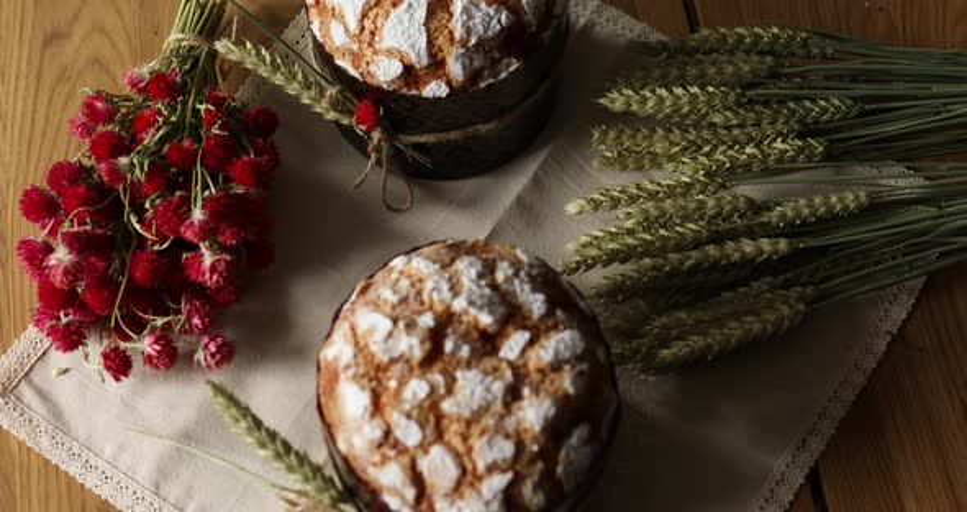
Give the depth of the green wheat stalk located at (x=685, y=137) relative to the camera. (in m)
0.789 m.
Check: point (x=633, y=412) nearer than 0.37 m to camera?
No.
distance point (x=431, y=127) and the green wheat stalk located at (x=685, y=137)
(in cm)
12.7 cm.
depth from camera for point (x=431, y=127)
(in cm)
78.6 cm.
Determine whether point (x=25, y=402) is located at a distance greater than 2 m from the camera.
No.
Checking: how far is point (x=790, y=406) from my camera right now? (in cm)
79.5 cm.
